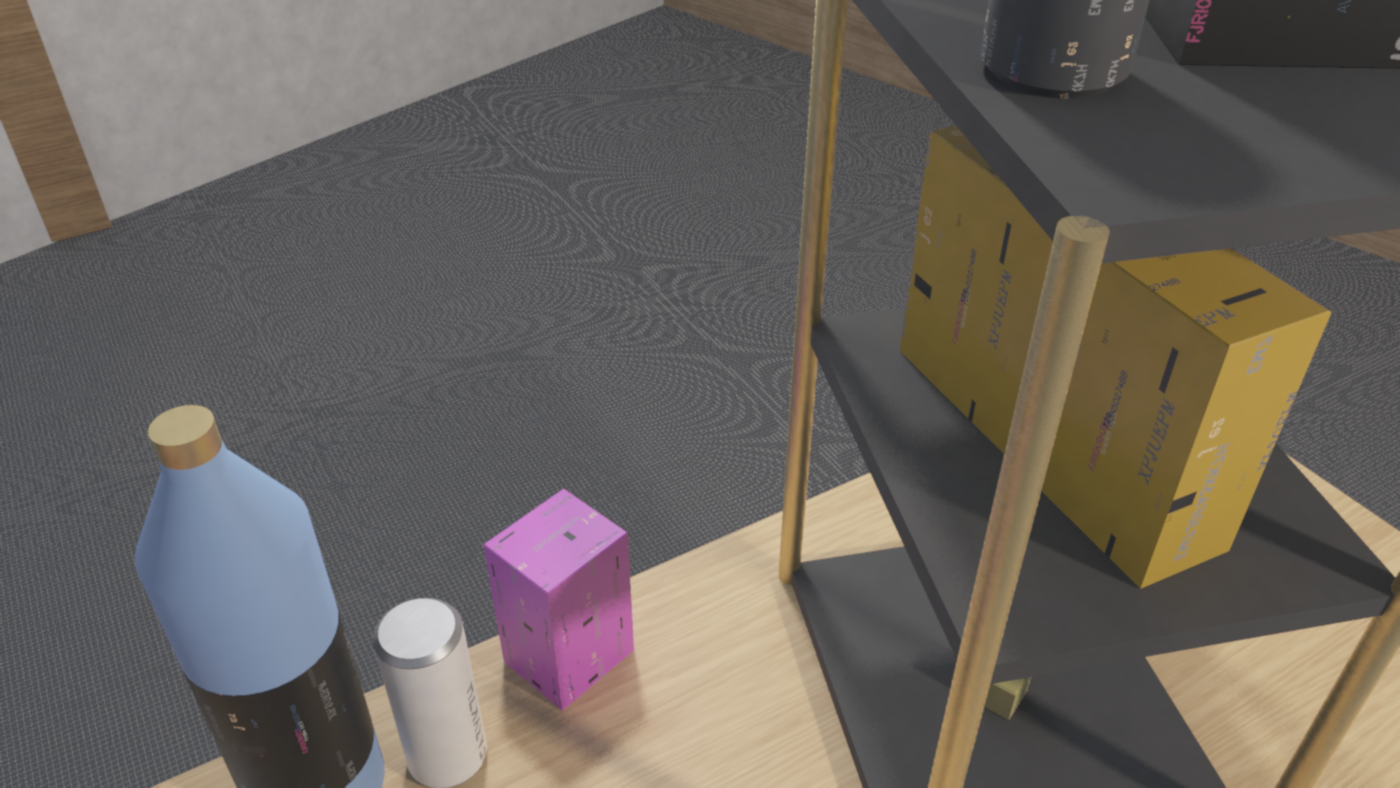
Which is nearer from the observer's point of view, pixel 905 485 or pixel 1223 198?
pixel 1223 198

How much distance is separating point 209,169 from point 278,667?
288.0cm

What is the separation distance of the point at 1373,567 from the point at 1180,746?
23.9 centimetres

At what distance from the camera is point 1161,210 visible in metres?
0.384

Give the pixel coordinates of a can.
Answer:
(431, 691)

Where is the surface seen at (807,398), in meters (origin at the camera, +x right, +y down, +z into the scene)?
(0.072, 0.003, 0.767)

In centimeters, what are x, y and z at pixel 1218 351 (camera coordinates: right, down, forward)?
(21.4, -1.8, 47.1)

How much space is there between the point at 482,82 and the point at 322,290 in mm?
1205

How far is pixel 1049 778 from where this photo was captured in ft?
2.423

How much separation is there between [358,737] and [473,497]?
60.05 inches

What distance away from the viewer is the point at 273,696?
627 mm

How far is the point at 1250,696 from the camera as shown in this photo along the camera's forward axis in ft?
2.642

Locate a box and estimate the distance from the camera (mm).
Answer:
(1141,377), 517 mm

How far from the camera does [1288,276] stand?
9.217ft

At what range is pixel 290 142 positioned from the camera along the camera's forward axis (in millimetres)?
3304

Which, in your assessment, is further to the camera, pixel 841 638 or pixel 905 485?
pixel 841 638

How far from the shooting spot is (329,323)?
104.45 inches

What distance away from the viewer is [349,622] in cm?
197.3

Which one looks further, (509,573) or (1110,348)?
(509,573)
